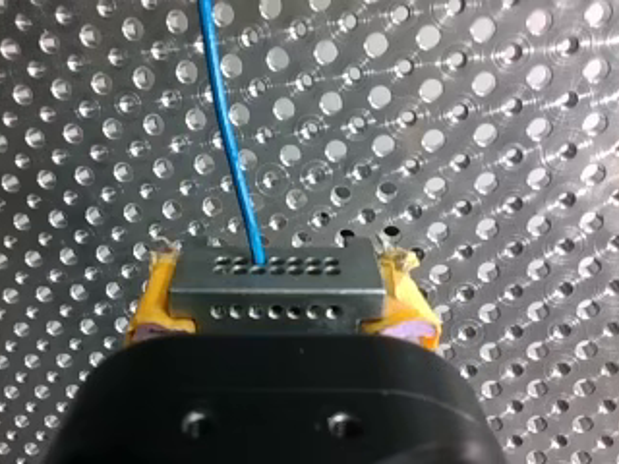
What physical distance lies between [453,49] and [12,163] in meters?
0.207

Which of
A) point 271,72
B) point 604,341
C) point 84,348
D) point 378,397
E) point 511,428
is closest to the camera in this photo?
point 378,397

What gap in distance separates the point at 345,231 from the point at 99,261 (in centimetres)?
12.4

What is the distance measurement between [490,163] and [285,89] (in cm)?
9.0

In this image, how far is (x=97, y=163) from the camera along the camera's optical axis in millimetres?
267

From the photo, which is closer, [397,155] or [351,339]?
[351,339]

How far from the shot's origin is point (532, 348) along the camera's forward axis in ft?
0.885

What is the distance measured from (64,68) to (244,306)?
7.42 inches

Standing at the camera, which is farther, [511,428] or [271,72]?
[511,428]

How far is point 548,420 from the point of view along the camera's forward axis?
0.923 ft

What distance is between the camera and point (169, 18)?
0.241m

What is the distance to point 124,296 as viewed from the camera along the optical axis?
291 millimetres

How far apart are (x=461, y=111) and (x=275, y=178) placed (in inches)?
3.26

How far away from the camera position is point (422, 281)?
10.47 inches

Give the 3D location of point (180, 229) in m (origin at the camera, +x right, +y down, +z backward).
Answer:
(-0.061, -0.001, -0.273)

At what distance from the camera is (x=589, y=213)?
24.7 centimetres

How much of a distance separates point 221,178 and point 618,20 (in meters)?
0.167

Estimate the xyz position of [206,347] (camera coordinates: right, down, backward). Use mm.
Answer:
(-15, 17, -85)

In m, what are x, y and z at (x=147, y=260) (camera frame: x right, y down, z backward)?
(-0.079, 0.014, -0.281)

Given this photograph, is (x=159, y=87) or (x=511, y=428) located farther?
(x=511, y=428)

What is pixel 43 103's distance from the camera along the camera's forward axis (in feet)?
0.855

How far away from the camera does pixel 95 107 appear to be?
259 mm

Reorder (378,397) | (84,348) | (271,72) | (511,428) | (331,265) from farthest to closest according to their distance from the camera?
(84,348) → (511,428) → (271,72) → (331,265) → (378,397)
